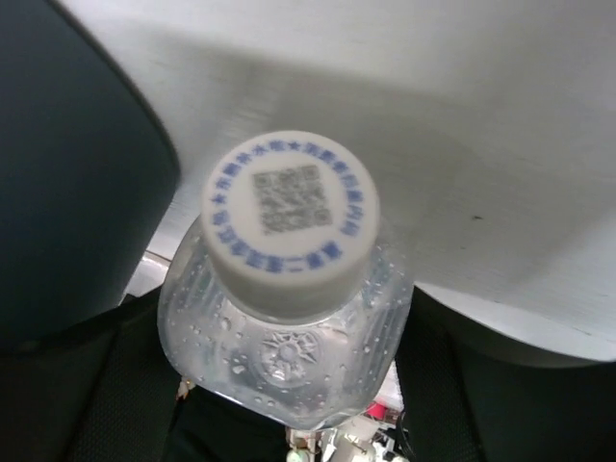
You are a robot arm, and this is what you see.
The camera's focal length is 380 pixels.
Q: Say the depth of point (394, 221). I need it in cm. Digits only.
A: 11.8
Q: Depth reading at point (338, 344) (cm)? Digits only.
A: 9.5
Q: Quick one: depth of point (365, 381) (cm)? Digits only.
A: 9.9
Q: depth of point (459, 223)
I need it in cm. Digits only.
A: 10.5
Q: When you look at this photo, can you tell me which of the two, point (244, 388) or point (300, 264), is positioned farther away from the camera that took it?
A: point (244, 388)
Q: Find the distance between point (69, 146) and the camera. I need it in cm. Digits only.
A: 9.7
